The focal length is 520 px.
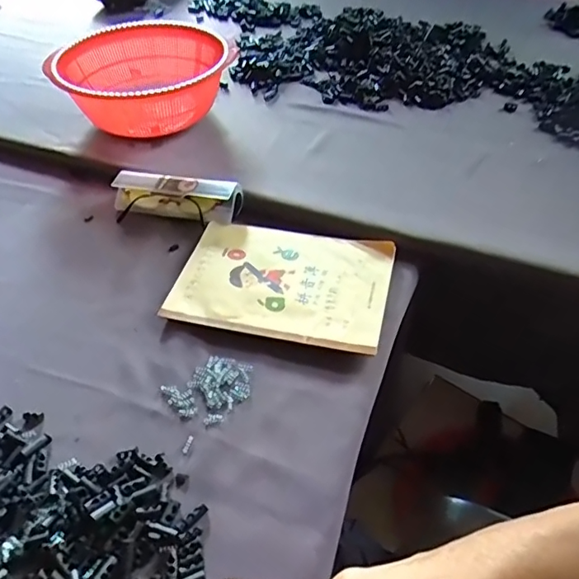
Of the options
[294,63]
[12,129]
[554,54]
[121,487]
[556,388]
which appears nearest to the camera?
[121,487]

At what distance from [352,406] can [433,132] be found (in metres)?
0.46

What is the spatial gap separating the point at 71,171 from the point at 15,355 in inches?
12.04

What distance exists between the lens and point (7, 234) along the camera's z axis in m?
0.61

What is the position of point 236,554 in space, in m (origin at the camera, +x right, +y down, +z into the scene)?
(-0.037, 0.183, 0.360)

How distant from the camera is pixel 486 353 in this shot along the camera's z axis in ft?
2.27

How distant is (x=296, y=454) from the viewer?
1.347 feet

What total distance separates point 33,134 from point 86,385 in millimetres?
469

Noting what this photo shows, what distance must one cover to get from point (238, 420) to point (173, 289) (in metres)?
0.16

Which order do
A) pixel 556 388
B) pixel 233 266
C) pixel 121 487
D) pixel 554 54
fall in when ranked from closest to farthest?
pixel 121 487
pixel 233 266
pixel 556 388
pixel 554 54

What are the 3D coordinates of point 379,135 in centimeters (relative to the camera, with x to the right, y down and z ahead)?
(12.5, -21.3, 71.9)

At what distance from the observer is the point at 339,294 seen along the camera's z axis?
51.2cm

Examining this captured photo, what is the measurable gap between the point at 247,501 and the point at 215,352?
141mm

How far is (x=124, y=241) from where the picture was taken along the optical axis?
0.60 meters

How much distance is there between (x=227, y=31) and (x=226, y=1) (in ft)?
0.46

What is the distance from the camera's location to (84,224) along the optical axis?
2.033ft

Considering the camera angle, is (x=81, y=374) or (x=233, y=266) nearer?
(x=81, y=374)

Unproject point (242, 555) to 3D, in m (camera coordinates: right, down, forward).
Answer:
(-0.033, 0.183, 0.360)

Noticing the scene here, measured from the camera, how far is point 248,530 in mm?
371

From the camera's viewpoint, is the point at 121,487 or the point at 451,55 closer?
the point at 121,487

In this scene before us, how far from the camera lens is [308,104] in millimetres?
785

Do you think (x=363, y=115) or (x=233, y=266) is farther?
(x=363, y=115)

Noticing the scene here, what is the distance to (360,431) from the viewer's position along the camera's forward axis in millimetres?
414
